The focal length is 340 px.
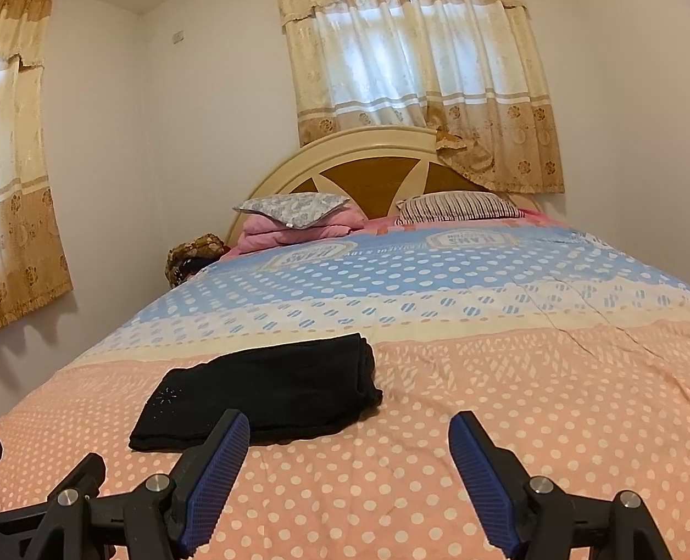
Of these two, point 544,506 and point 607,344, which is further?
point 607,344

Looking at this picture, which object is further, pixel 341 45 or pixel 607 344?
pixel 341 45

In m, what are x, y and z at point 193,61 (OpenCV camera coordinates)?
(-0.975, -1.483, 1.705)

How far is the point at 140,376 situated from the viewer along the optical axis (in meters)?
0.461

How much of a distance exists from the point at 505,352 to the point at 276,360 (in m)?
0.283

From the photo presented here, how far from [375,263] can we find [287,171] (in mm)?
1135

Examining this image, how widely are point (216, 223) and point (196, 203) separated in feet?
0.650

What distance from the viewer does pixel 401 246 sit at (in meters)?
1.070

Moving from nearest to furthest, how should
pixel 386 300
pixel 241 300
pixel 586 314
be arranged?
pixel 586 314
pixel 386 300
pixel 241 300

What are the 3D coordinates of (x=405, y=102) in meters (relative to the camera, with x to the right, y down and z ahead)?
(0.323, -0.996, 1.656)

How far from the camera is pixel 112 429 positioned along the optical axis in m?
0.325

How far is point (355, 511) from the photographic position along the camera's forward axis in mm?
200

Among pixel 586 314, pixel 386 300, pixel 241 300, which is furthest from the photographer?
pixel 241 300

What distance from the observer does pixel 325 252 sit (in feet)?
3.825

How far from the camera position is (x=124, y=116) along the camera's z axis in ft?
5.236

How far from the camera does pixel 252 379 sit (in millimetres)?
380

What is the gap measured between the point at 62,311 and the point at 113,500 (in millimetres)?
1669

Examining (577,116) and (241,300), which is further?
(577,116)

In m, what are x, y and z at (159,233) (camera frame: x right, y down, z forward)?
(-1.190, -0.338, 1.917)

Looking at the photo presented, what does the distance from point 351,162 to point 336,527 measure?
1753 millimetres

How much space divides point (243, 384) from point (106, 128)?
197.3 cm

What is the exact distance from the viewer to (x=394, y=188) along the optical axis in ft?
5.721

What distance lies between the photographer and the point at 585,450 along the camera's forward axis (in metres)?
0.194
